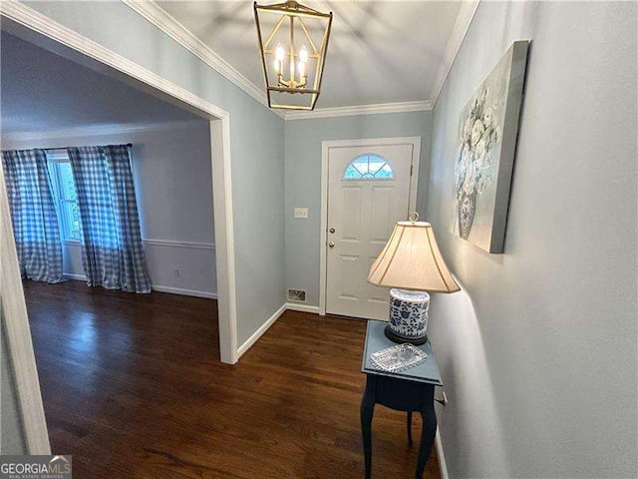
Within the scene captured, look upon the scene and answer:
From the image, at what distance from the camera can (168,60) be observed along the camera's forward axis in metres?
1.46

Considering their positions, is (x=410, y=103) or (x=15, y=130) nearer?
(x=410, y=103)

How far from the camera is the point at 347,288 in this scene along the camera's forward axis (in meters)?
3.05

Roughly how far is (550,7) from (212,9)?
1461mm

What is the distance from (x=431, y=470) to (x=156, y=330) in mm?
2725

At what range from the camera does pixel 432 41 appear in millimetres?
1601

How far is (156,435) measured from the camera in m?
1.56

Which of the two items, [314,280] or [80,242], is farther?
[80,242]

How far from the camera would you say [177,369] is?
7.04 ft

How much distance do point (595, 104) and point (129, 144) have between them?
4.54 m

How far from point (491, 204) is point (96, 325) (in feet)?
12.4

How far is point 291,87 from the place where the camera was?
105 cm

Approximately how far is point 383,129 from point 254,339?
2.52 meters

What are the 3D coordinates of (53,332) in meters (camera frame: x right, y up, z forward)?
(-2.77, -0.97, 2.70)

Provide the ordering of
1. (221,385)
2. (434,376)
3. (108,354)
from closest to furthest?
(434,376)
(221,385)
(108,354)

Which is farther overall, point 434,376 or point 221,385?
point 221,385

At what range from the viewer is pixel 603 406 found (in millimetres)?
420

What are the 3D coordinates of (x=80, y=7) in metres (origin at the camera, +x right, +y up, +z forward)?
(-0.95, 0.93, 1.04)

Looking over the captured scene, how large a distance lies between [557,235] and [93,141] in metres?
5.27

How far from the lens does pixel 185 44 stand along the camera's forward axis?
61.0 inches

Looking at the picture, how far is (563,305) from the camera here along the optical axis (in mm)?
528

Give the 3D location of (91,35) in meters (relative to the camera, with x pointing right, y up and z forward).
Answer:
(-0.95, 0.85, 1.08)

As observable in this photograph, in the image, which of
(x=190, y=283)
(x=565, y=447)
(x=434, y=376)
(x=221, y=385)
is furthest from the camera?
(x=190, y=283)
